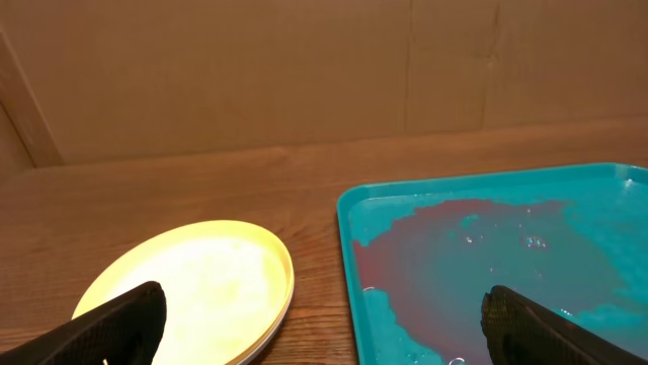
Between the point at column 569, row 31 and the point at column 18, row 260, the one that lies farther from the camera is the point at column 569, row 31.
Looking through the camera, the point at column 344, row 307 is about 11.6 inches away.
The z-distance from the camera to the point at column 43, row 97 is 22.3 inches.
